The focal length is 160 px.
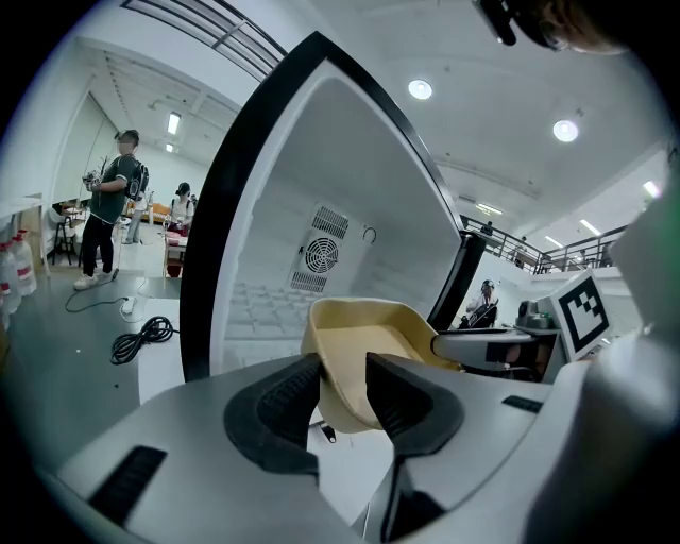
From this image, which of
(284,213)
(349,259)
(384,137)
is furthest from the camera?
(349,259)

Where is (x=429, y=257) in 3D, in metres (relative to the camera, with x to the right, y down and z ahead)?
(0.202, -0.039, 0.343)

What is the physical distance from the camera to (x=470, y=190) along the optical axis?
4099 millimetres

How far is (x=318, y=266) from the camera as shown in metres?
0.351

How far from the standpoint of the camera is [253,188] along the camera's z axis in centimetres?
7.5

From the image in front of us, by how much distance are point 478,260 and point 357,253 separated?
29.2cm

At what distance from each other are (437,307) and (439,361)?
22.0 cm

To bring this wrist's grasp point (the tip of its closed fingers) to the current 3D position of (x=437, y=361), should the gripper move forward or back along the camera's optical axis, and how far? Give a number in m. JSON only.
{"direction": "forward", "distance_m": 0.033}

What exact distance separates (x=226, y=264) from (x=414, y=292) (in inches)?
14.45

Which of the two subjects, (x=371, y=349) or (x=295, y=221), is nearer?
(x=371, y=349)

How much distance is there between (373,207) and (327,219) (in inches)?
4.00

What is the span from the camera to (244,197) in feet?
0.241

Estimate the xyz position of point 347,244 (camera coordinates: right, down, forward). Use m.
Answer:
(0.014, -0.073, 0.392)

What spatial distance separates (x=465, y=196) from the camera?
4386 mm

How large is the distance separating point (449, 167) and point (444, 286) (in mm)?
6072

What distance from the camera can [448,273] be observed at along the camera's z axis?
0.310 metres

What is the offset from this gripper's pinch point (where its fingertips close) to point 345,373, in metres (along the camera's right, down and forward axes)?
(-0.005, 0.030, 0.012)

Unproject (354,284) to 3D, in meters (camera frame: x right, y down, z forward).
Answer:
(0.034, 0.028, 0.453)

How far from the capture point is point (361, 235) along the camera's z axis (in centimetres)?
40.6

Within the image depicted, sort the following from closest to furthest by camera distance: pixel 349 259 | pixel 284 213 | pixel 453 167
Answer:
pixel 284 213 < pixel 349 259 < pixel 453 167

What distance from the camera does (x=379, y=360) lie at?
0.283 ft

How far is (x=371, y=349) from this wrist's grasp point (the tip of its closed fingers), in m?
0.049

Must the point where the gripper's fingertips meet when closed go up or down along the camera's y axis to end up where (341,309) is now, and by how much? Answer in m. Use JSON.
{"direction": "up", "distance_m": 0.020}

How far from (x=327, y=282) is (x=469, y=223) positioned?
5847 millimetres

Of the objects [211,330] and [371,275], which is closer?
[211,330]

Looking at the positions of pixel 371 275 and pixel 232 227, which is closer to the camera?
pixel 232 227

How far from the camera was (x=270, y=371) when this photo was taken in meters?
0.068
